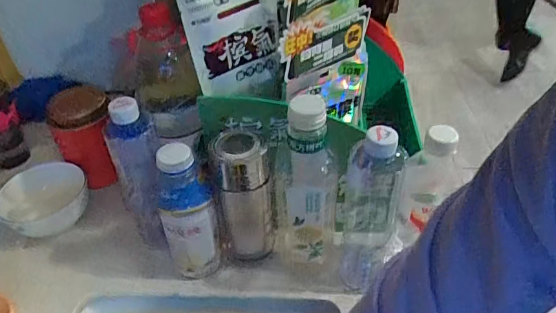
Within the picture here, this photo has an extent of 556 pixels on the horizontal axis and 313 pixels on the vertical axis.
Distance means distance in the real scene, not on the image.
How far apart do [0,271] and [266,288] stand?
0.361 m

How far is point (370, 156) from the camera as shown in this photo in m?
0.460

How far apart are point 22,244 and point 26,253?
0.066 feet

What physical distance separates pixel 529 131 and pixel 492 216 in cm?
4.9

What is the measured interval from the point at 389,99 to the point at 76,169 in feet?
1.792

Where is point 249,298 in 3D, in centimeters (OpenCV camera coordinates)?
(-3.7, 18.3, 57.7)

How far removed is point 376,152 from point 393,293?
0.575ft

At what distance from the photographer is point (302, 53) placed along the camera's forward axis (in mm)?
494

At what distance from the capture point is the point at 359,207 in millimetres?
601

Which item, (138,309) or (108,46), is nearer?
(138,309)

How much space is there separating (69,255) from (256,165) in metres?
0.328

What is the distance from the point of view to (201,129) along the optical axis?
0.549 meters

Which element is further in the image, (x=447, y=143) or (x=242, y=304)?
(x=242, y=304)

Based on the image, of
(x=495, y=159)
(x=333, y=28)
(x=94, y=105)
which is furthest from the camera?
(x=94, y=105)

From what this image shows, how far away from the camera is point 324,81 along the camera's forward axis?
528mm

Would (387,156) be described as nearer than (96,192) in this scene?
Yes

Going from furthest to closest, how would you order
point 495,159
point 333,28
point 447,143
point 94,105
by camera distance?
point 94,105
point 333,28
point 447,143
point 495,159

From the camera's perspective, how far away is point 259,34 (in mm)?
543

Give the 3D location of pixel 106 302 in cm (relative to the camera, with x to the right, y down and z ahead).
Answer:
(-22.6, 19.3, 58.8)

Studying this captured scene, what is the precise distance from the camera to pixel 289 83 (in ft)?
1.656

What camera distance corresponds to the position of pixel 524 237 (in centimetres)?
23.4

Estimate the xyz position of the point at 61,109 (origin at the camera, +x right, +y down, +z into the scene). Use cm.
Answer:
(-32.1, -6.9, 66.1)

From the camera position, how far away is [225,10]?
1.654 feet
